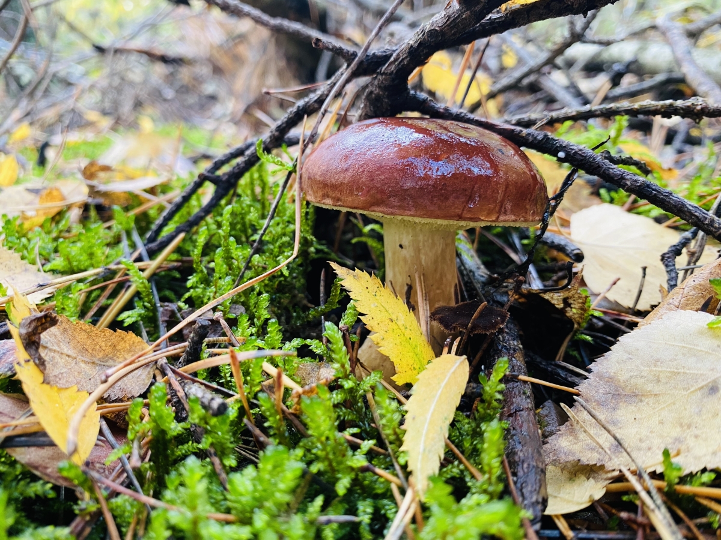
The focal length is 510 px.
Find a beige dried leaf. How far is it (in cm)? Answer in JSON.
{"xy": [432, 414], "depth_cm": 12.1}
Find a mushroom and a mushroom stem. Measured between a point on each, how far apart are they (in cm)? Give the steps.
Mushroom: at (425, 193), depth: about 14.3 cm
Mushroom stem: at (423, 260), depth: about 18.6 cm
Difference across the image: about 1.9 cm
Depth difference = 18.6 - 14.3 = 4.3 cm
Distance = sqrt(difference across the image^2 + depth difference^2) = sqrt(1.9^2 + 4.3^2) = 4.7 cm
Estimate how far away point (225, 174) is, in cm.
21.9
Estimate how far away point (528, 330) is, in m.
0.190
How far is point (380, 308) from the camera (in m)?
0.150
